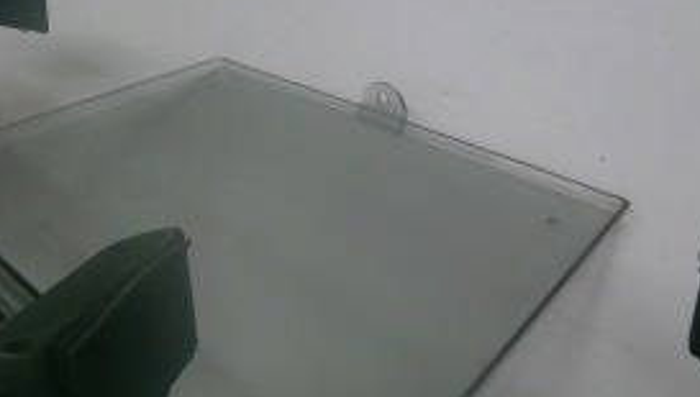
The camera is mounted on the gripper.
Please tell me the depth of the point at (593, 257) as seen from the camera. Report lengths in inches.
around 5.7in
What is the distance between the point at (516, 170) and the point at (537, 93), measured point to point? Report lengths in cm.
around 3.9cm
